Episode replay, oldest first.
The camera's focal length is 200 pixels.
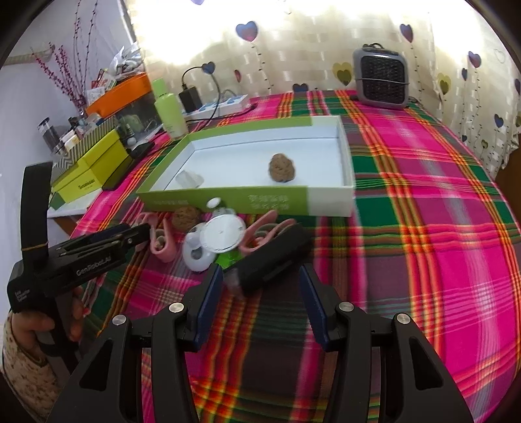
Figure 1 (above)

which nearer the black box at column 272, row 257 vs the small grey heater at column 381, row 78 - The black box.
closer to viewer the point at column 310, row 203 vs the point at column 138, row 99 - The point at column 310, row 203.
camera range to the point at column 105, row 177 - 39.2 centimetres.
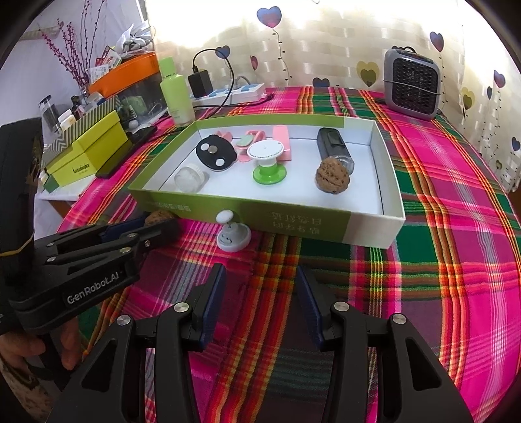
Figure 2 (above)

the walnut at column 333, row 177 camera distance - 14.9 centimetres.
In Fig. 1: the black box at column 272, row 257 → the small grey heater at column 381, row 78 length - 39.8 centimetres.
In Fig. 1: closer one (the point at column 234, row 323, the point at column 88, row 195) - The point at column 234, row 323.
